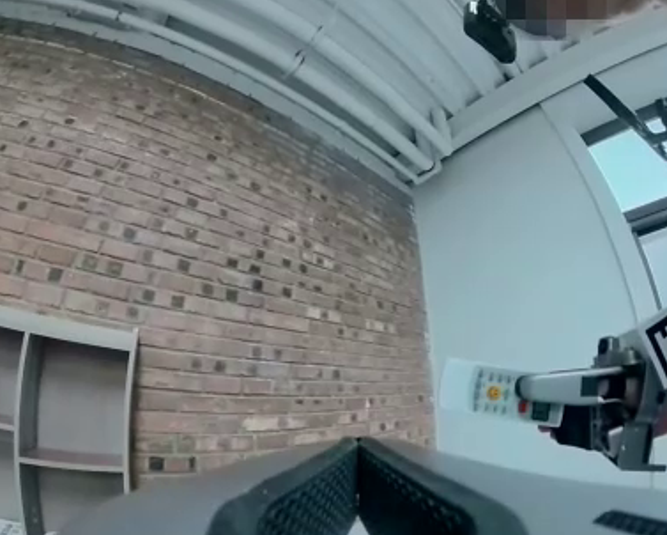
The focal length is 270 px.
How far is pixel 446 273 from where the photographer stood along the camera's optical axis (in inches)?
61.66

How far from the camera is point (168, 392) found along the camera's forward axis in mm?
646

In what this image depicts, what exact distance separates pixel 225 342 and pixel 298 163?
93.1 cm

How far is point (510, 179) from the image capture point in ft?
4.59

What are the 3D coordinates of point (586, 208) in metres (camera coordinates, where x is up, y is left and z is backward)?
(0.336, -1.227, -1.005)

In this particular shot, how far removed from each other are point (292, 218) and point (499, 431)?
141.2 centimetres

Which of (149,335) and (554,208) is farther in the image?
(554,208)

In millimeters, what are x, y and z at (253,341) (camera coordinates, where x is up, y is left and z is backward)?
(-242, 270, -863)

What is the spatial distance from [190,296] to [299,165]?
850 mm

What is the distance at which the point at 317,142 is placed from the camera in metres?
1.50

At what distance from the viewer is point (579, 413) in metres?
0.18

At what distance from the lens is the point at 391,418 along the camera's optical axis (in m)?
1.10

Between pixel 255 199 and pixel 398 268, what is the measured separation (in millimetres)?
883

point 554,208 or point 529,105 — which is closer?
point 554,208

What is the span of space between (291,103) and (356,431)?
5.447 feet

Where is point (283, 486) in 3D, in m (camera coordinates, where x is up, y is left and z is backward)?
(-0.063, 0.016, -0.062)

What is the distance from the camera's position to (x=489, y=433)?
104.7 cm

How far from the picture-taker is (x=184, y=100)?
104.0 cm

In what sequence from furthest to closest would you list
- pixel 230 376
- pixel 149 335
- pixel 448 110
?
pixel 448 110 > pixel 230 376 > pixel 149 335

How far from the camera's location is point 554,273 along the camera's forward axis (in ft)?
3.48

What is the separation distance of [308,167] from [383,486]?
4.686ft

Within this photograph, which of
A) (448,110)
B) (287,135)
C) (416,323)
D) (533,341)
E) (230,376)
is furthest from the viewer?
(448,110)

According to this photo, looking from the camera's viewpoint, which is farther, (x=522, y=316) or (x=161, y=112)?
(x=522, y=316)
